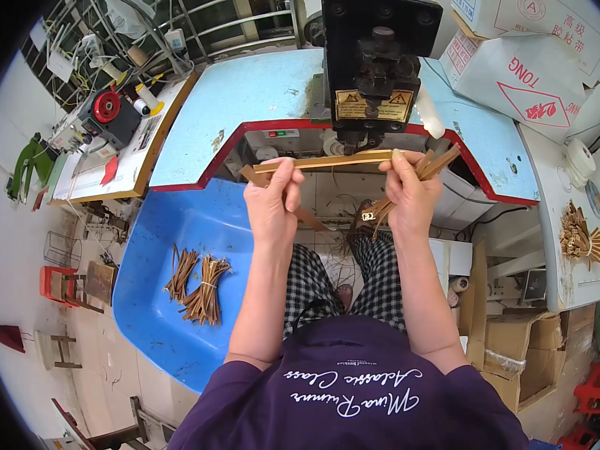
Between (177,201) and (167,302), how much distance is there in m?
0.36

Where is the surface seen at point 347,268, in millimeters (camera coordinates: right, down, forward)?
(222, 208, 1064)

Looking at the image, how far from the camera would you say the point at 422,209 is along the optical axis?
24.0cm

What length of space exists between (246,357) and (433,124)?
0.38 meters

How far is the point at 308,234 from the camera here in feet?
3.86

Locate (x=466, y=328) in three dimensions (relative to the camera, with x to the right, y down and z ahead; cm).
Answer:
(65.0, 41.4, 66.6)

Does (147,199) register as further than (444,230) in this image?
No

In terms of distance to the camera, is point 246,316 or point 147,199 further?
point 147,199

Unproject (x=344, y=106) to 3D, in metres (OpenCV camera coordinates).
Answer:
(0.037, -0.103, 0.178)

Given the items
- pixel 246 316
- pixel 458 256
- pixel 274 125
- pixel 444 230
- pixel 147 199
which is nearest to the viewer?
pixel 246 316

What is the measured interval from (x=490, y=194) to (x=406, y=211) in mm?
309

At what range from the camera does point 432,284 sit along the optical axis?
261mm

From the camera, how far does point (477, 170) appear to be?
384 mm

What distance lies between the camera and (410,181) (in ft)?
0.78

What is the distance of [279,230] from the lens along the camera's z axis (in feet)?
0.91

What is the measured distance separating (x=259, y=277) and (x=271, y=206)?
97mm

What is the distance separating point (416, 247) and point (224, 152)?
45.4 centimetres

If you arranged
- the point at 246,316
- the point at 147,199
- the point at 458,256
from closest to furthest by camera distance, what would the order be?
the point at 246,316
the point at 147,199
the point at 458,256

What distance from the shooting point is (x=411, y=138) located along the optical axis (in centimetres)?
109.0

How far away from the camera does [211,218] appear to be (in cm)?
75.2

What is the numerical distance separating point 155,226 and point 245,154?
0.46 m

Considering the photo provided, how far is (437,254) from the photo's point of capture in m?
0.74

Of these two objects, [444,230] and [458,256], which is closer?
[458,256]
